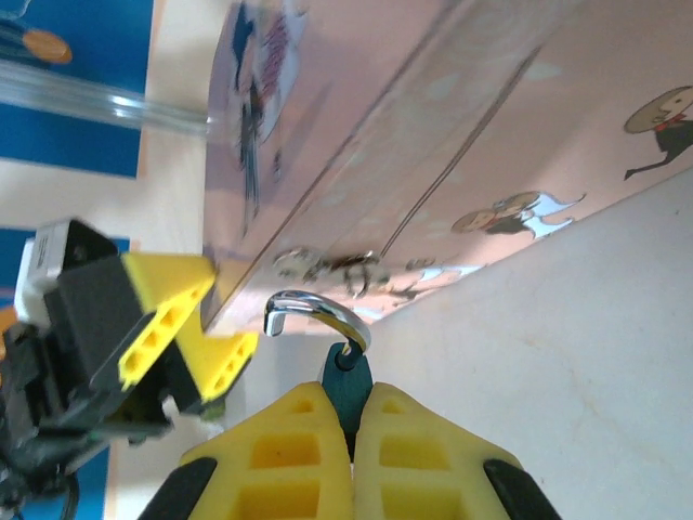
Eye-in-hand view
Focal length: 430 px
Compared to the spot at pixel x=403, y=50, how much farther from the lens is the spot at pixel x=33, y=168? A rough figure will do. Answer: 60 cm
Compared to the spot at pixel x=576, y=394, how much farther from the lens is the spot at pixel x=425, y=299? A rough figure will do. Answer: 7 cm
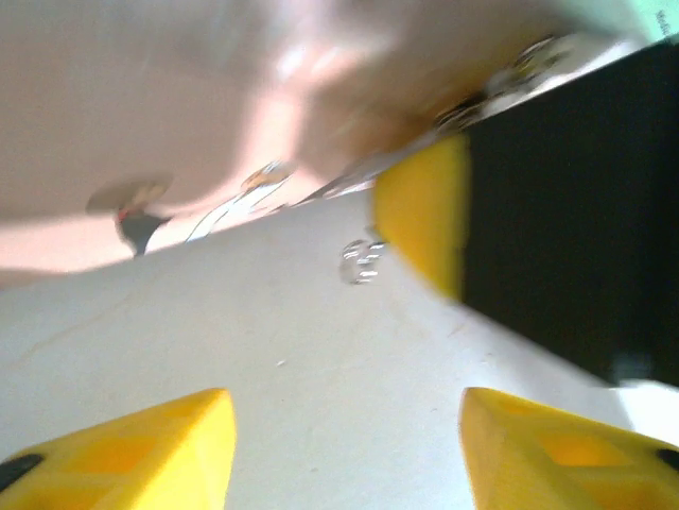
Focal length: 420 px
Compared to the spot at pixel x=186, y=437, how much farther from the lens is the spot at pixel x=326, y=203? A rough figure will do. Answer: 10 cm
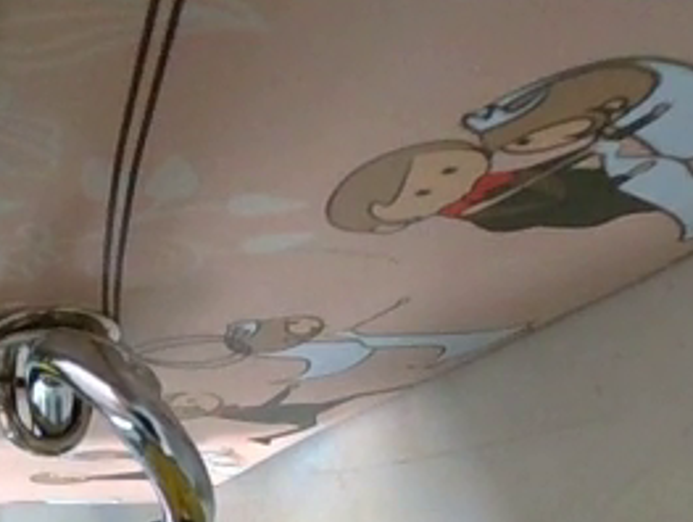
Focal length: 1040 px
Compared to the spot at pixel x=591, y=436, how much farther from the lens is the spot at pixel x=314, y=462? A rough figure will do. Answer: 5 cm
